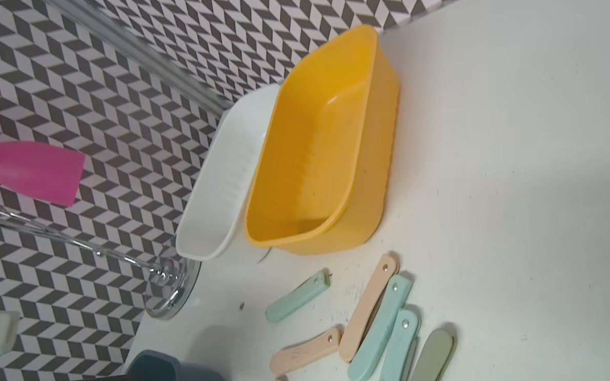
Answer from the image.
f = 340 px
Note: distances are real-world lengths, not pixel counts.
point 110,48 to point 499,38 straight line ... 70.8 centimeters
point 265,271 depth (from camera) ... 43.4 centimeters
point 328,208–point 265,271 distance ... 11.1 centimeters
